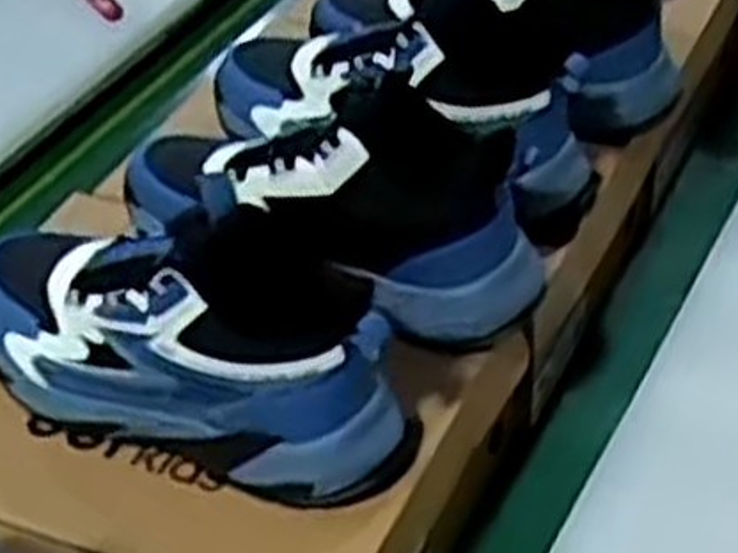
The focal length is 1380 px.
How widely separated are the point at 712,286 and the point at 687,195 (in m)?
0.210

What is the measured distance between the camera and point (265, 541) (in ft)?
2.358

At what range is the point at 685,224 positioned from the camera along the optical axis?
1.124 meters

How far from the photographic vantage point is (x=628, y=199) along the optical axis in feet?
3.228

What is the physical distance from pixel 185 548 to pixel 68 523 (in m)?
0.065

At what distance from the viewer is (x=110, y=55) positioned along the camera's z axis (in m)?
1.270

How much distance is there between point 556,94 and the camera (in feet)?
2.736

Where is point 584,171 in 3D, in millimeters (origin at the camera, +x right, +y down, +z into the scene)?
(139, -68, 888)

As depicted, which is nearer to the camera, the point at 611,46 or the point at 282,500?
the point at 282,500

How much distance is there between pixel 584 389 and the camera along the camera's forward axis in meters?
0.954

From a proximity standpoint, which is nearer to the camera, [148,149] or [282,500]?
[282,500]

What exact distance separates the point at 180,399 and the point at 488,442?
228 mm

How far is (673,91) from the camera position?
0.977 metres

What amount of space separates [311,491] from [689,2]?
0.611 metres

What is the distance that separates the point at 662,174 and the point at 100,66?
509 mm

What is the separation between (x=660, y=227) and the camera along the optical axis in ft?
3.661

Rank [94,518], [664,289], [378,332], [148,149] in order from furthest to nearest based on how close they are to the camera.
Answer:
[664,289] > [148,149] > [94,518] > [378,332]

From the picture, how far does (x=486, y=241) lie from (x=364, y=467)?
0.473ft

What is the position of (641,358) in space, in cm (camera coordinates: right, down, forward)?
(20.2, 6.1, 101.0)

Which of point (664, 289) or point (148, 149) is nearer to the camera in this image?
point (148, 149)

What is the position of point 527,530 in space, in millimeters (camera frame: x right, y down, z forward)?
(101, 163, 871)

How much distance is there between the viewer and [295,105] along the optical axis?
2.994ft

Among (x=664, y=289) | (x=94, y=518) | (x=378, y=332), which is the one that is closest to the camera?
(x=378, y=332)
